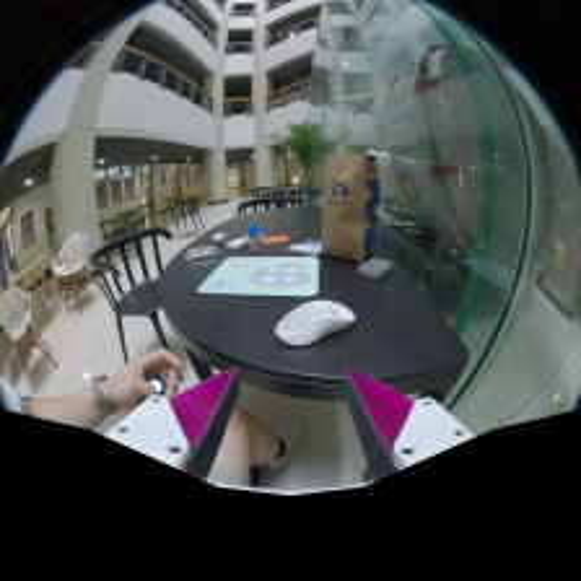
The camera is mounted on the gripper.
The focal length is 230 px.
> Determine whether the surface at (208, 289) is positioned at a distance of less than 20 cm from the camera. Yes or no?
No.
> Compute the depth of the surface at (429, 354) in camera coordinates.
About 28 cm.
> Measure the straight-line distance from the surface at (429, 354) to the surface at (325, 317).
About 17 cm.
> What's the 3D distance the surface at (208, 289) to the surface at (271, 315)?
About 18 cm.
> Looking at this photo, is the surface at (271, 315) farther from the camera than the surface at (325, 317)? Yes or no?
Yes.
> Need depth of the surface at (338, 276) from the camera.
About 52 cm.
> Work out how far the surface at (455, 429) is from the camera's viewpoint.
About 6 cm.
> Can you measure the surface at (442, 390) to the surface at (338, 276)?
About 34 cm.
